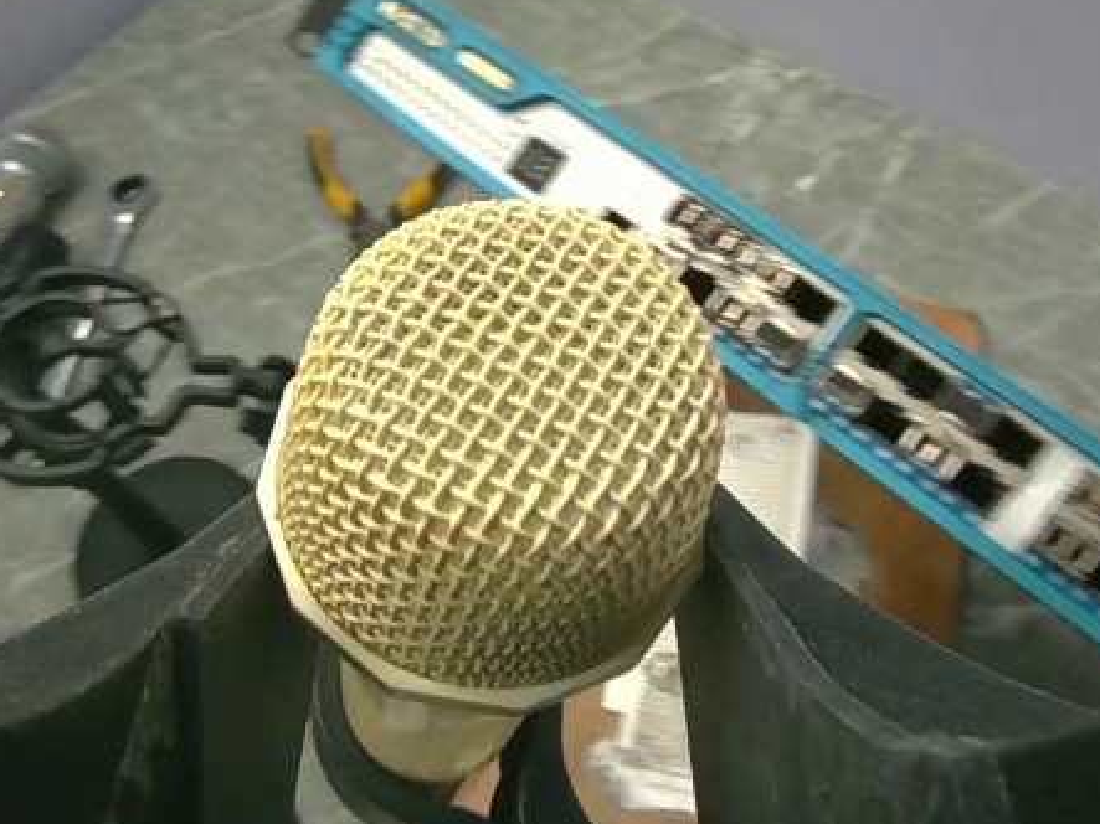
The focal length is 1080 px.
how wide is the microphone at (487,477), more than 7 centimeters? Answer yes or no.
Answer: No
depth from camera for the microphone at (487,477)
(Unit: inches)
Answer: 3.9
